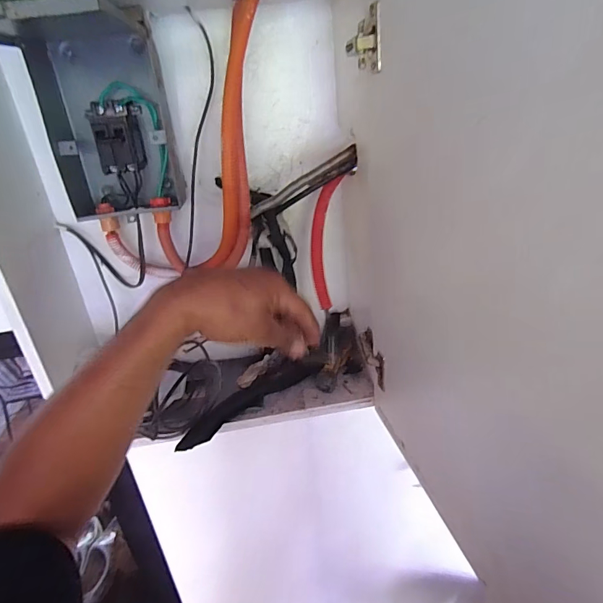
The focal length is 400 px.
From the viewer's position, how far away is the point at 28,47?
498mm

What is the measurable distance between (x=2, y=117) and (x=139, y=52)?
0.213m

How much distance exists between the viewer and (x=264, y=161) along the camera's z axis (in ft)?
2.129

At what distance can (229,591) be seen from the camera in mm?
1230

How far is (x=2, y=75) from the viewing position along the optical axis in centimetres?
54.0

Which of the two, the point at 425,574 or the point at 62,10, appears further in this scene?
the point at 425,574

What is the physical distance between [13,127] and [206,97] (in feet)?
0.923

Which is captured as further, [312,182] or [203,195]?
[203,195]

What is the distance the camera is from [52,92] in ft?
1.765

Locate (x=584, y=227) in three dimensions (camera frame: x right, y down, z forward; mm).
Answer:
(245, -65, 358)

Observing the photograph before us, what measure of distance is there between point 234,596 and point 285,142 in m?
1.291

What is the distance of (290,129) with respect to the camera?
2.103ft

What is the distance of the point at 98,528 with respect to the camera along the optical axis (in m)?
1.580

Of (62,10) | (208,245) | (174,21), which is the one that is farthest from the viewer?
(208,245)

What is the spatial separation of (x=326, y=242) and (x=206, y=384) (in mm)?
330

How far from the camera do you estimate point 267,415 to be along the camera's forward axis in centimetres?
64.6

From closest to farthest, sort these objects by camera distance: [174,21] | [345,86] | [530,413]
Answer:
[530,413], [174,21], [345,86]

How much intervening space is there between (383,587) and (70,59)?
4.832 feet

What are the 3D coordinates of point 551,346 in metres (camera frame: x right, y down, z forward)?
(0.224, 0.039, 0.374)

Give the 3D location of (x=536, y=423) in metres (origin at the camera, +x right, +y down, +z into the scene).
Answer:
(0.209, 0.108, 0.373)

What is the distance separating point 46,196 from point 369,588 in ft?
4.351

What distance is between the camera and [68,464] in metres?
0.322

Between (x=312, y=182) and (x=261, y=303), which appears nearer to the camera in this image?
(x=261, y=303)
